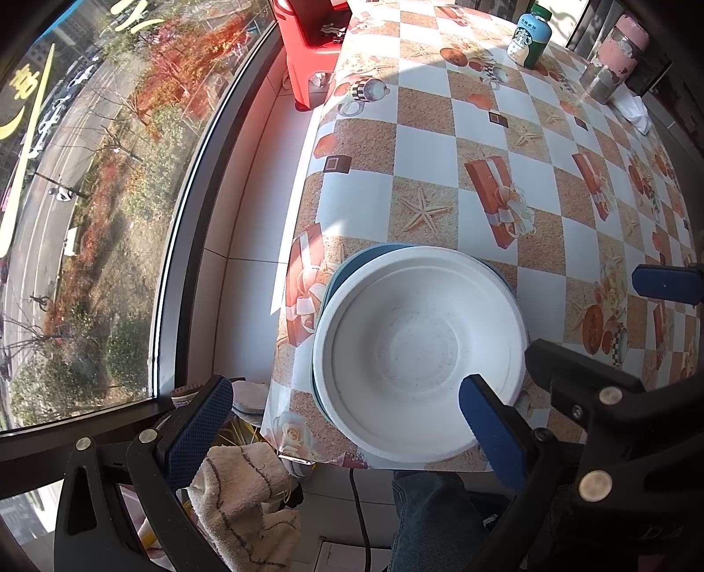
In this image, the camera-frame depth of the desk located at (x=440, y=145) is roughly 24.3cm.
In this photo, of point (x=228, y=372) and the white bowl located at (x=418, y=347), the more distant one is point (x=228, y=372).
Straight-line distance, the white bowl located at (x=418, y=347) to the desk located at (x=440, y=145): 21.0cm.
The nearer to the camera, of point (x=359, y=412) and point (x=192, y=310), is point (x=359, y=412).
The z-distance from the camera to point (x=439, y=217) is 23.7cm.
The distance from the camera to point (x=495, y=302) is 18.6cm.
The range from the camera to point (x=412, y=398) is 21.3cm.
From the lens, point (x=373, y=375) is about 21.4cm away.
